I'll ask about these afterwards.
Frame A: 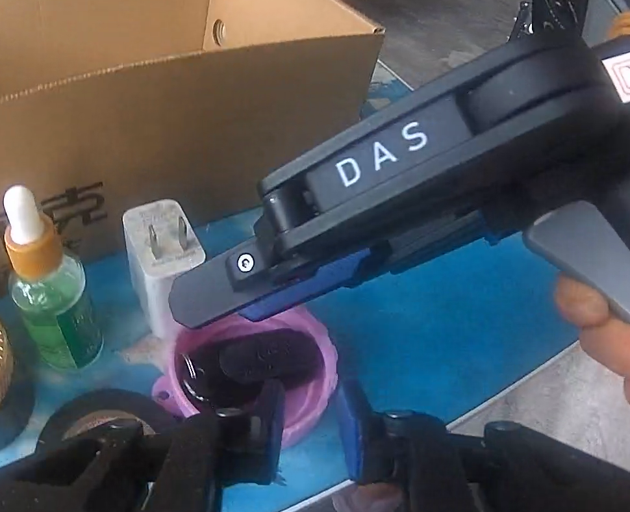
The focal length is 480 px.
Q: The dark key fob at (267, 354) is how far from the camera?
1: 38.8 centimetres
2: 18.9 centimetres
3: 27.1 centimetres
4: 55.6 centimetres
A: 2: 18.9 centimetres
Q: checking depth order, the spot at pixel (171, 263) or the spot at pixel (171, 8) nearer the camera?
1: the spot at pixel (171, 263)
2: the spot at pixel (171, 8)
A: 1: the spot at pixel (171, 263)
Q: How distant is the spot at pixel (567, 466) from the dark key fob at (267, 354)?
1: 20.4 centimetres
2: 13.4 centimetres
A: 2: 13.4 centimetres
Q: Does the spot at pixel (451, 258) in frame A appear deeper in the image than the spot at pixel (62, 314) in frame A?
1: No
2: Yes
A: 2: Yes
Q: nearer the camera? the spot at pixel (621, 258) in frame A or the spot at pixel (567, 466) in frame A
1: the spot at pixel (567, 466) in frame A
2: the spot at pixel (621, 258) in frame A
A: 1: the spot at pixel (567, 466) in frame A
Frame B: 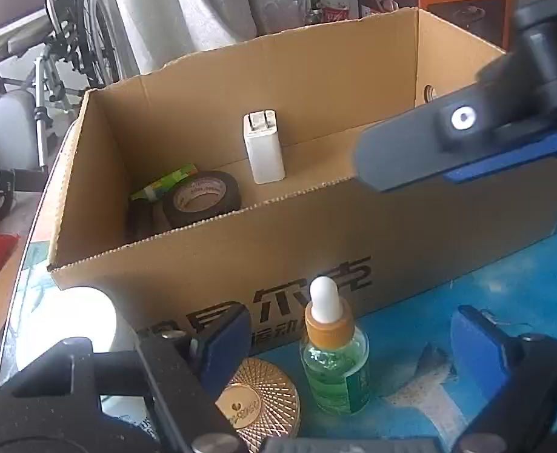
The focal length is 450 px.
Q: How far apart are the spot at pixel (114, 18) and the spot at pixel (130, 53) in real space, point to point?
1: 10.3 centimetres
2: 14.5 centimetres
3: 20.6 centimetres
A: 2: 14.5 centimetres
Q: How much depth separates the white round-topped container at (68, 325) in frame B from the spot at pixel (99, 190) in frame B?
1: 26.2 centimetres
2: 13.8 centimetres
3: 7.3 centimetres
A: 2: 13.8 centimetres
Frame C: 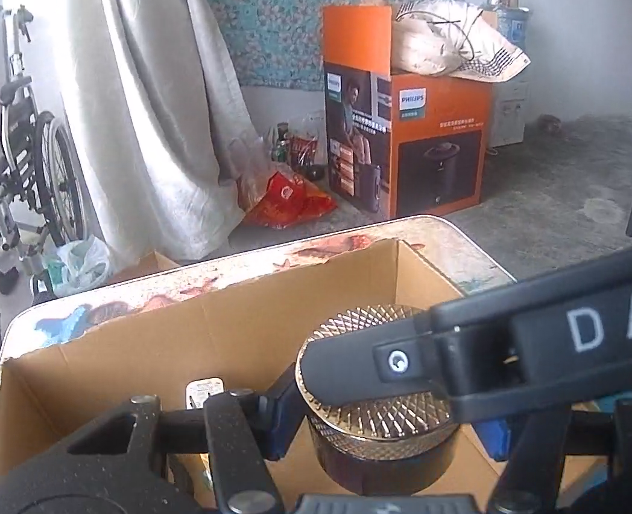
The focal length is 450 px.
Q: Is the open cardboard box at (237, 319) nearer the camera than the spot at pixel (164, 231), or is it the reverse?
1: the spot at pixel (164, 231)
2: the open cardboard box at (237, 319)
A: 2: the open cardboard box at (237, 319)
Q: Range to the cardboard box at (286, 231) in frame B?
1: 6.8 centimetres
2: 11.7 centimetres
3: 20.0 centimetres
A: 3: 20.0 centimetres
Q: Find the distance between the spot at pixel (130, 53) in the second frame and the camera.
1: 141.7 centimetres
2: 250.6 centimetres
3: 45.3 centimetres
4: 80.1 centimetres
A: 1: 141.7 centimetres
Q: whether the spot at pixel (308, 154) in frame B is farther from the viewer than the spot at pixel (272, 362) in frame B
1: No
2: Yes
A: 2: Yes
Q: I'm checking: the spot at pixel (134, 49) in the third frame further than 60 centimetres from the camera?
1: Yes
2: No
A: 1: Yes
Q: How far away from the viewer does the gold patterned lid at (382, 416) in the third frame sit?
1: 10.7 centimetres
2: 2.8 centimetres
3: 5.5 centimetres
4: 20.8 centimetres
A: 1: 10.7 centimetres
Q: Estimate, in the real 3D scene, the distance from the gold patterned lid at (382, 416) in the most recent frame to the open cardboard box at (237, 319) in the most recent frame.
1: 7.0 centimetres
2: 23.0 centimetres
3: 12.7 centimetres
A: 2: 23.0 centimetres
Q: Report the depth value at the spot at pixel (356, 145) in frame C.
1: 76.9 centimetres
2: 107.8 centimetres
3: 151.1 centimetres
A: 3: 151.1 centimetres
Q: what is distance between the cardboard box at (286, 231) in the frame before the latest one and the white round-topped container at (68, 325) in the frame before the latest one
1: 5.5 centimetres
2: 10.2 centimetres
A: 2: 10.2 centimetres
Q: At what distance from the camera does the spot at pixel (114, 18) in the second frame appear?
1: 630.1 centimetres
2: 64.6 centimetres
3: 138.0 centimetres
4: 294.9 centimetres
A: 3: 138.0 centimetres
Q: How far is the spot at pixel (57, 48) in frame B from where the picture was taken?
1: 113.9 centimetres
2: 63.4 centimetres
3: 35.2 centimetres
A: 1: 113.9 centimetres
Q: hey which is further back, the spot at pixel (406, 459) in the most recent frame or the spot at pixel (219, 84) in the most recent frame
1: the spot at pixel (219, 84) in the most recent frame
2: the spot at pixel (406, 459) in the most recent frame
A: 1: the spot at pixel (219, 84) in the most recent frame
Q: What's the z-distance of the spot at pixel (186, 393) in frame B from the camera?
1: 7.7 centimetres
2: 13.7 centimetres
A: 1: 7.7 centimetres
